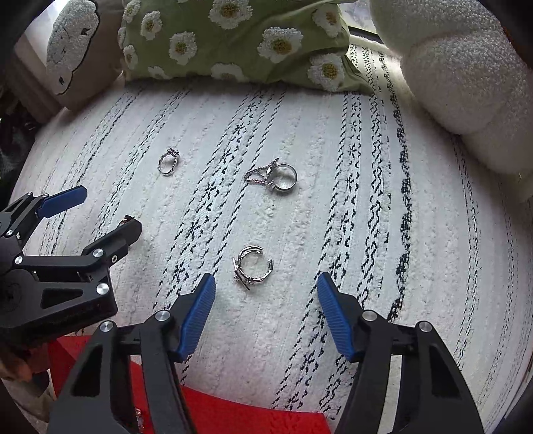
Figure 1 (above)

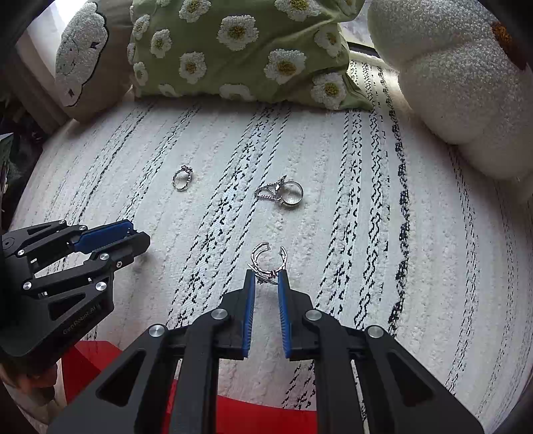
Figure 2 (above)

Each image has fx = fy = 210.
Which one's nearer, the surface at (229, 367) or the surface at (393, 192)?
The surface at (229, 367)
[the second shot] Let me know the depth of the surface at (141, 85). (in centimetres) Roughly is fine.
23cm
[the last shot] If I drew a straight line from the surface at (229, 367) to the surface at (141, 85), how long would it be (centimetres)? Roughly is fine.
39cm
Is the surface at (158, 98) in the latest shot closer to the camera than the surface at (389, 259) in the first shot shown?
No
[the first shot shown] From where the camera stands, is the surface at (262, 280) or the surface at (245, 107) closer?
The surface at (262, 280)
